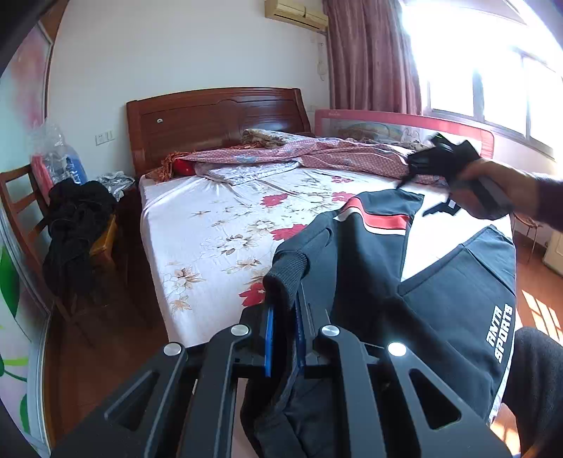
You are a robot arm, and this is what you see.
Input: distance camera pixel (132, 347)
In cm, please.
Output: About 70.1 cm
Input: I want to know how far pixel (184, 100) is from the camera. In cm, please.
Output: About 140.3 cm
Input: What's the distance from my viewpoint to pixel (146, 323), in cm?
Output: About 79.3 cm
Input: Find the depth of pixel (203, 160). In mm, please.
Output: About 1150 mm
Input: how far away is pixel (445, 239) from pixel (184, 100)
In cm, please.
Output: About 191.5 cm
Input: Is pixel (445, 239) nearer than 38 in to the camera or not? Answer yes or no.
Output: Yes
